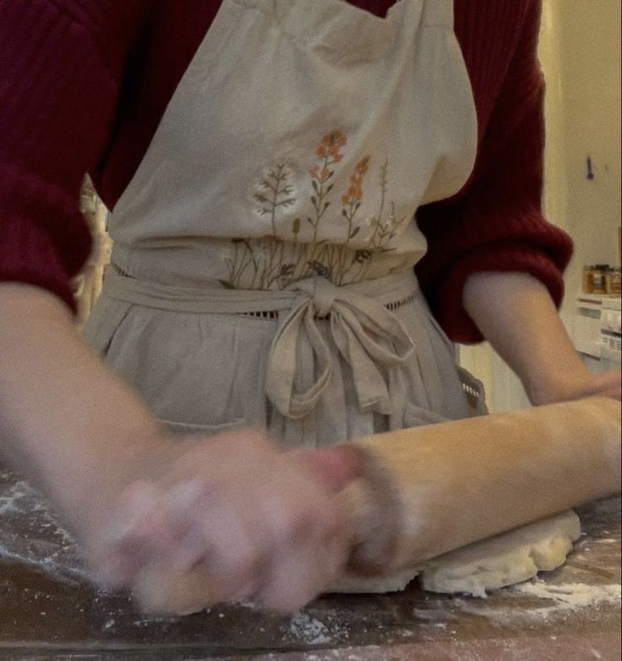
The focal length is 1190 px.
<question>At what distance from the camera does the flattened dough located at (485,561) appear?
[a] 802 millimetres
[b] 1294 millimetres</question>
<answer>a</answer>
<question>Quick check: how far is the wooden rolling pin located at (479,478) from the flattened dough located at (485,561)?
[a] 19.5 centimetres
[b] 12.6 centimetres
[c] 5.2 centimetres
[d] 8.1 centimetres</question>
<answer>b</answer>
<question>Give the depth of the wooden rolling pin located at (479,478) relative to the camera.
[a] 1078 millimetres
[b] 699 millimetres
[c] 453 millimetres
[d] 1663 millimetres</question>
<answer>b</answer>
